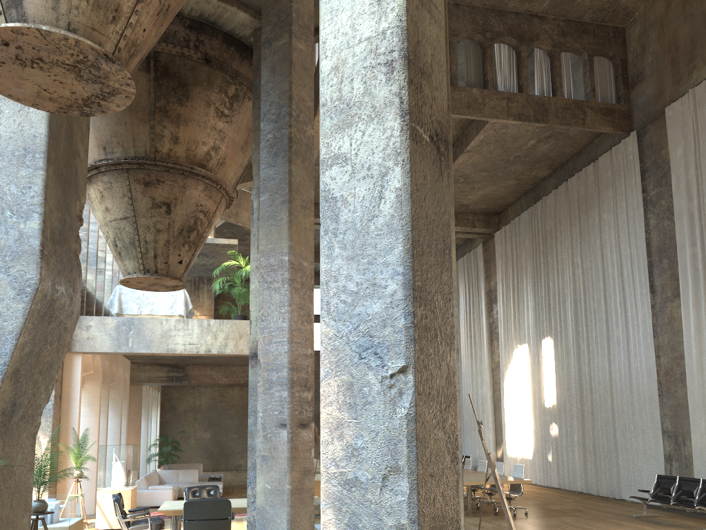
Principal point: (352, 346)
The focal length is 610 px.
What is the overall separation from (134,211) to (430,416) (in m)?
6.43

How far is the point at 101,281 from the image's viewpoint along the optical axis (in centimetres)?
1487

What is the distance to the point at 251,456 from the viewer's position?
20.6ft

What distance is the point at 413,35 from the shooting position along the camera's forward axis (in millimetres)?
1869

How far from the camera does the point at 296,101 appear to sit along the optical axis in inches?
189

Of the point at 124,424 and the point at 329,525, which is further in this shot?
the point at 124,424

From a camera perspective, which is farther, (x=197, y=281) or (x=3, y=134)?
(x=197, y=281)

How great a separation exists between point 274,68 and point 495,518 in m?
9.79

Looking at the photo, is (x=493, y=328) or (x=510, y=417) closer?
(x=510, y=417)

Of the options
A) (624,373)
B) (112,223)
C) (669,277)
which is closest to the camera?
(112,223)

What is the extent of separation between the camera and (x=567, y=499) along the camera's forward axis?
1508 cm

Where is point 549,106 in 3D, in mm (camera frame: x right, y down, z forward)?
(4597, -5629, 14201)

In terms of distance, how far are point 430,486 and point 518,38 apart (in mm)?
15164

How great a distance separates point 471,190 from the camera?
19.5m

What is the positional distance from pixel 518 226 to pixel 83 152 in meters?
16.2

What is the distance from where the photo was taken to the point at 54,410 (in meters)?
11.1

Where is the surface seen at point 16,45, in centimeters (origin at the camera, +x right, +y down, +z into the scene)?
(-165, -148, 297)

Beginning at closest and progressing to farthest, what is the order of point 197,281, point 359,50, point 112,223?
point 359,50 → point 112,223 → point 197,281

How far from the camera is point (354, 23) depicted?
75.6 inches

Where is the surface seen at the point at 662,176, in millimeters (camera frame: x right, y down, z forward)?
(6920, -3816, 13560)

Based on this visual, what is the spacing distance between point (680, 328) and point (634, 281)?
1.75 m

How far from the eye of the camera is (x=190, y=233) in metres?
7.61

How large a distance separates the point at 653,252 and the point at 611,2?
233 inches
